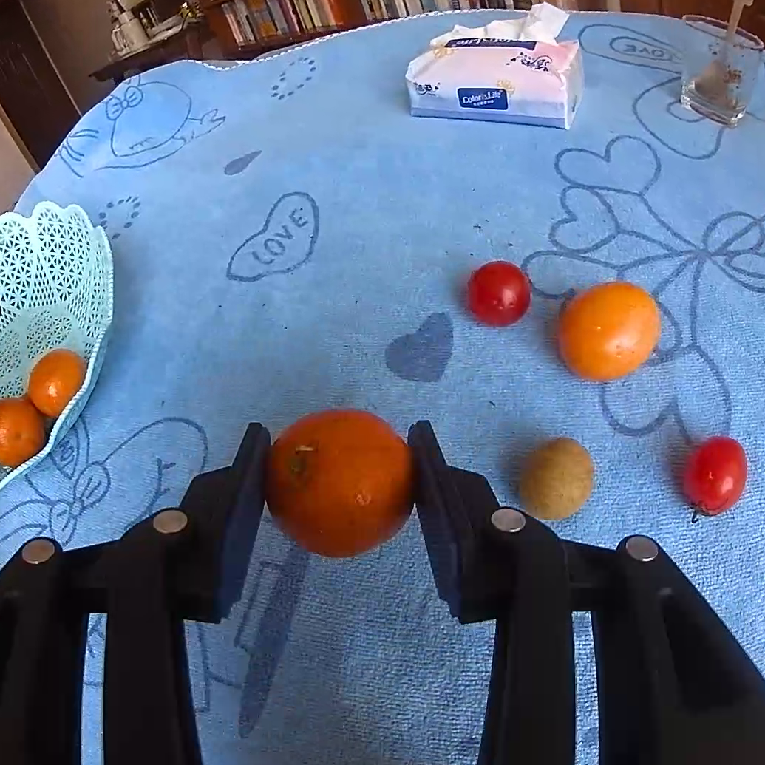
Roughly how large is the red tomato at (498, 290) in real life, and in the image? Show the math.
True size ≈ 2.8 cm
Edges: (498, 261), (498, 326)
Size in pixels = 326 − 261 = 65 px
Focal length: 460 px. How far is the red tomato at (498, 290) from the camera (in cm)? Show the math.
Depth = focal length × true size / size in pixels = 460 × 2.8 / 65 = 19.8 cm
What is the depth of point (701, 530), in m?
0.109
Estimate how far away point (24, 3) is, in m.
3.316
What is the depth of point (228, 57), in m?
1.831
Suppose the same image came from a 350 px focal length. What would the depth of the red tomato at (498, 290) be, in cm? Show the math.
Depth = focal length × true size / size in pixels = 350 × 2.8 / 65 = 15.1 cm
